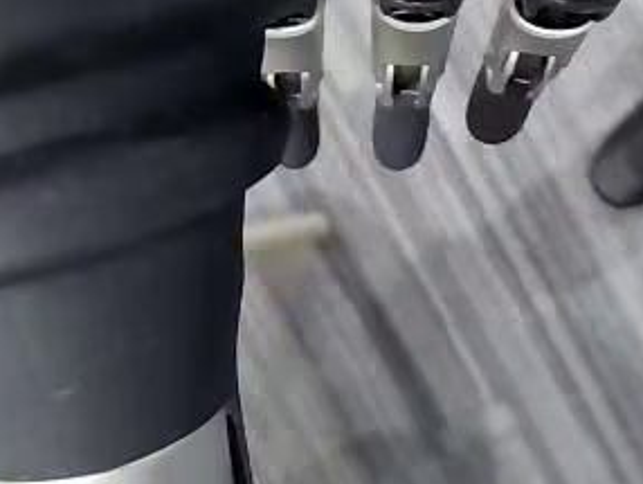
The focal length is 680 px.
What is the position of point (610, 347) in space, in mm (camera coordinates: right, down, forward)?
(248, 92, 590)

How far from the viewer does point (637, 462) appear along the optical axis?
58.7 centimetres

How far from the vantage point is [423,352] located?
2.127ft

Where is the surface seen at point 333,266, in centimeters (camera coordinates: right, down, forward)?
(1.1, 2.5, 67.6)

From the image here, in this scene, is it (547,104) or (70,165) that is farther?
(547,104)

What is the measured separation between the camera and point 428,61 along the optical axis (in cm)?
15.5

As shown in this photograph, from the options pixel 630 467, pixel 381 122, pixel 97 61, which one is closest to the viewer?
pixel 97 61

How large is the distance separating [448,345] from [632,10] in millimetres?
313

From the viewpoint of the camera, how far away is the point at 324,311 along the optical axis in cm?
68.2

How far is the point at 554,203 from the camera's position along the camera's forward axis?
0.599 meters

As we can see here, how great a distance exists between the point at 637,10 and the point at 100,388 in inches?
23.79

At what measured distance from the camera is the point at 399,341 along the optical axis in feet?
2.156

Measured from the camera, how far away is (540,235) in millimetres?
605

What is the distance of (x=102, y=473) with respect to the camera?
0.058 m

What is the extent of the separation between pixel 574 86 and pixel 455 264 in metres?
0.177

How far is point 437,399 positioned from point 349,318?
0.116 metres

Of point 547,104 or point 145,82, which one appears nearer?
point 145,82

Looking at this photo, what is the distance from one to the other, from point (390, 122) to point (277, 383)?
565 millimetres

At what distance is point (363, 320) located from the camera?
66.8cm

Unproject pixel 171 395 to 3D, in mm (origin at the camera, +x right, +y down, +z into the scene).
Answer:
(-14, 14, 60)

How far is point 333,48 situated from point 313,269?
8.27 inches

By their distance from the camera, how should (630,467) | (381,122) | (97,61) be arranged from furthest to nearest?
(630,467) > (381,122) > (97,61)

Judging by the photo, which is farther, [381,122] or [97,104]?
[381,122]
